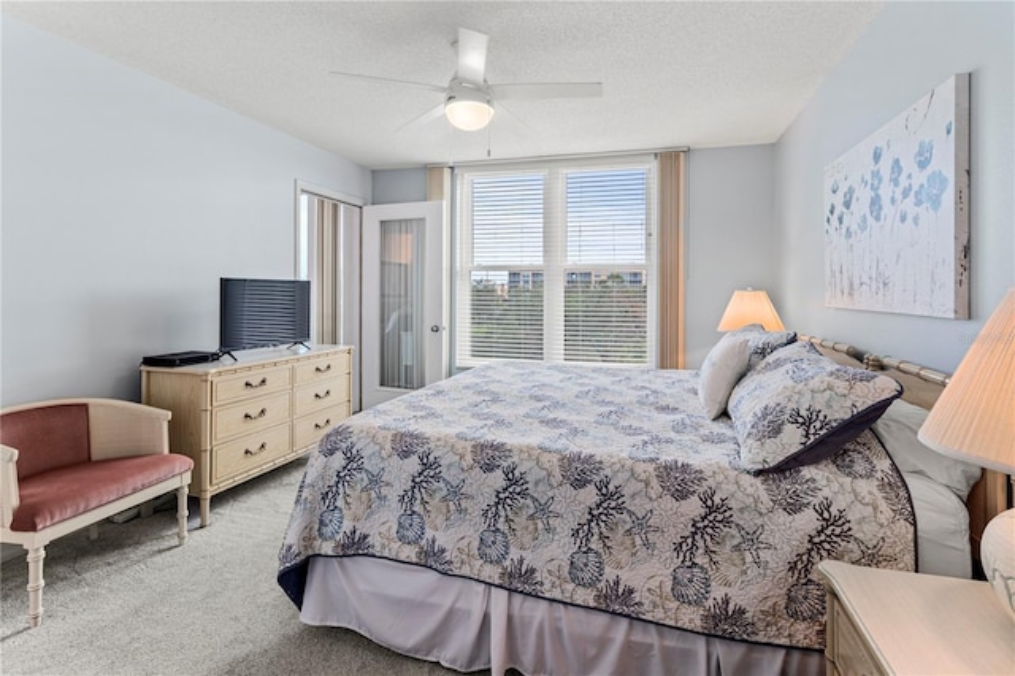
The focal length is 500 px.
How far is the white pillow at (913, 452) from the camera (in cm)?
146.9
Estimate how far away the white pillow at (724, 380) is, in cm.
217.4
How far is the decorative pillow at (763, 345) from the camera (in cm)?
229.9
